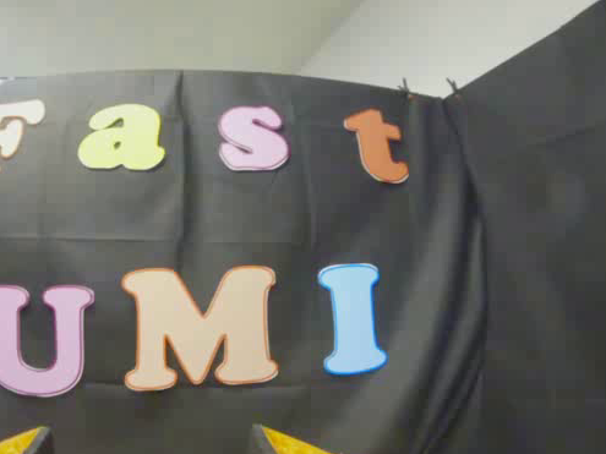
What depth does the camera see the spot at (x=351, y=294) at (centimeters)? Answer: 101.0 cm
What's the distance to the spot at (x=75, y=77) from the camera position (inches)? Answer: 43.2 in
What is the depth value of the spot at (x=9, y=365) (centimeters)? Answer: 70.4 cm
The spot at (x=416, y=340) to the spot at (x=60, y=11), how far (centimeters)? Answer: 242.0 cm
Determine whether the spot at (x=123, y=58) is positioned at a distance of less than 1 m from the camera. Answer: no
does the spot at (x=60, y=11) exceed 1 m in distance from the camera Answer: yes
